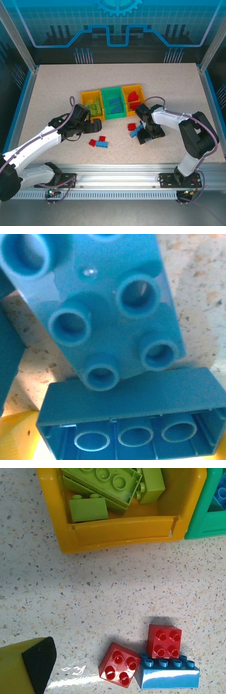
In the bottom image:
What's the left/right, up/down, in/out move that gets the jaws onto the long blue brick at (169, 677)? Give it in inches.

1.0 inches right; 3.8 inches down; 2.0 inches forward.

For the square red brick at (164, 640), what's the left/right correction for the gripper? Give it in inches.

0.9 inches right.

How far should the end effector advance along its axis to be level with the square red brick at (164, 640)? Give it in inches.

Around 2.9 inches.

